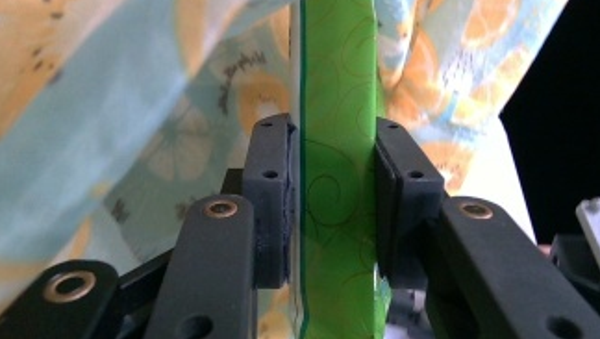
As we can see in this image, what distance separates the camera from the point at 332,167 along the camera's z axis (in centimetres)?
9.2

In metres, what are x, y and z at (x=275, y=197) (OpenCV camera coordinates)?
(-0.005, 0.006, 0.082)

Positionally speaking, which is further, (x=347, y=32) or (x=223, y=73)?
(x=223, y=73)

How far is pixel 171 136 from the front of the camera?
15.8cm

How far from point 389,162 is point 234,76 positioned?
126 millimetres

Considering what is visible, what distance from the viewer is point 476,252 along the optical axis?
6.5 cm

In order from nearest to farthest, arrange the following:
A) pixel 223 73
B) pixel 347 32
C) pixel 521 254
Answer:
pixel 521 254 < pixel 347 32 < pixel 223 73

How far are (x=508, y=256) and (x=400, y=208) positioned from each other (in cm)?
2.2

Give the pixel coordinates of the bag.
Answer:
(75, 67)

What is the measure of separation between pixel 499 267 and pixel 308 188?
0.144ft

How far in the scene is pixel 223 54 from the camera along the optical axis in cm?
18.5

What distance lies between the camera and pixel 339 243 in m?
0.093

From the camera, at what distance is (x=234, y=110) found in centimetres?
19.0

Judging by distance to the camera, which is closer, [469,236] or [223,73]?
[469,236]

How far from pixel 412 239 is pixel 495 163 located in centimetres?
53.3

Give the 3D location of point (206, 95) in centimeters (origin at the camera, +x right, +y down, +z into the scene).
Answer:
(-4.1, -3.3, 17.7)

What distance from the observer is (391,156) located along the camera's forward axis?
8.5cm

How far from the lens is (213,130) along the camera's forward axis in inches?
6.96
